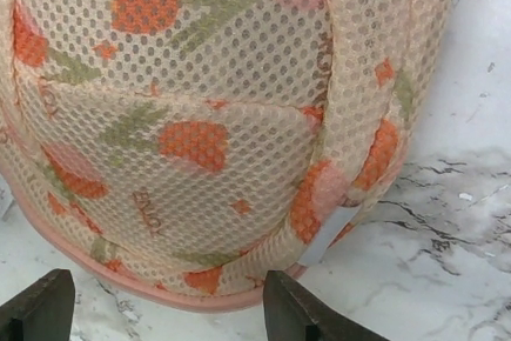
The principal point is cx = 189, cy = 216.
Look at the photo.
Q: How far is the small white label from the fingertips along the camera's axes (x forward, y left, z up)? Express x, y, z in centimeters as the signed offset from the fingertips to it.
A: (0.1, -5.2, 1.9)
